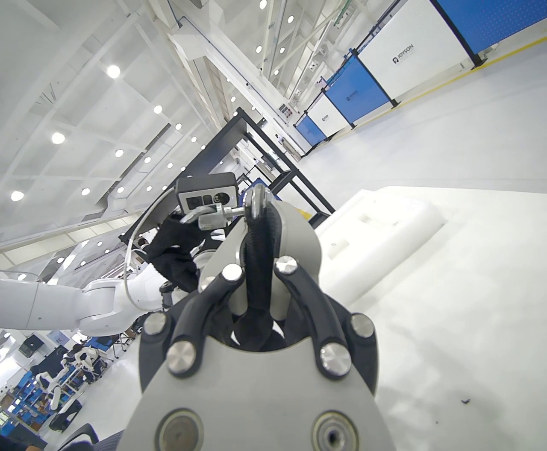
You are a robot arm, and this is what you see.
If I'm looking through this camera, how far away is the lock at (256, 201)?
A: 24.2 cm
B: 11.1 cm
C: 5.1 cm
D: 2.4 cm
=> B: 11.1 cm
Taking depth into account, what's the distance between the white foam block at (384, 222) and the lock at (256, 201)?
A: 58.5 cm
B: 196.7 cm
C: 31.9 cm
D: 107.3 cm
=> C: 31.9 cm
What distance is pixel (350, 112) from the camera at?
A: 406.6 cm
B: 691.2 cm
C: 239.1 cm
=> A: 406.6 cm
